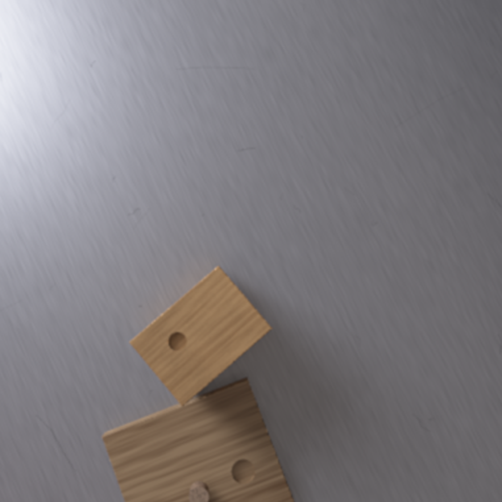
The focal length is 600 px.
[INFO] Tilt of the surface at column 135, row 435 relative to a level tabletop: 0 degrees
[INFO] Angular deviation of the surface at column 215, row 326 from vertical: 90 degrees
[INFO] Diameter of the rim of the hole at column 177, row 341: 1 centimeter
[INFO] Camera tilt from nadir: 5 degrees
